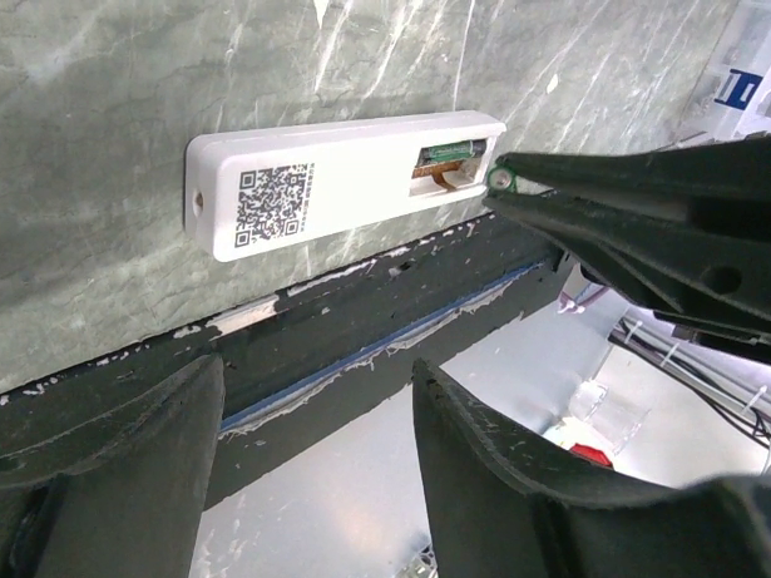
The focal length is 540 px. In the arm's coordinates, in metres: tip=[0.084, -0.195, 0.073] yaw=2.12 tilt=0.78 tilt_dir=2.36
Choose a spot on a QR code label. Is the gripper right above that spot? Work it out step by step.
QR code label: at (275, 188)
Where the gripper would land: (186, 259)
Offset right in the image ~ 0.024 m
Offset up in the image ~ 0.028 m
Image right, in the arm's axes = (cos(yaw), sin(yaw)) = (cos(2.12), sin(2.12)) = (-0.522, 0.853)
Image up, in the arm's axes = (-sin(yaw), cos(yaw)) = (-0.853, -0.522)
Move = offset right * image right + offset up * image up = 0.024 * (-0.522, 0.853) + 0.028 * (-0.853, -0.522) = (-0.036, 0.006) m
Goal = tip + move = (0.084, -0.195) + (-0.036, 0.006) = (0.048, -0.189) m
Distance to move = sqrt((-0.036)**2 + 0.006**2) = 0.036 m
Lined up (within 0.02 m)? 0.036 >= 0.02, so no
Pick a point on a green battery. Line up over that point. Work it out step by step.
Green battery: at (470, 149)
Where the gripper would land: (186, 259)
Offset right in the image ~ 0.127 m
Offset up in the image ~ 0.009 m
Image right, in the arm's axes = (cos(yaw), sin(yaw)) = (cos(2.12), sin(2.12)) = (-0.522, 0.853)
Image up, in the arm's axes = (-sin(yaw), cos(yaw)) = (-0.853, -0.522)
Move = offset right * image right + offset up * image up = 0.127 * (-0.522, 0.853) + 0.009 * (-0.853, -0.522) = (-0.074, 0.104) m
Goal = tip + move = (0.084, -0.195) + (-0.074, 0.104) = (0.010, -0.091) m
Distance to move = sqrt((-0.074)**2 + 0.104**2) = 0.128 m
Lined up to begin with (within 0.02 m)? 0.128 >= 0.02, so no
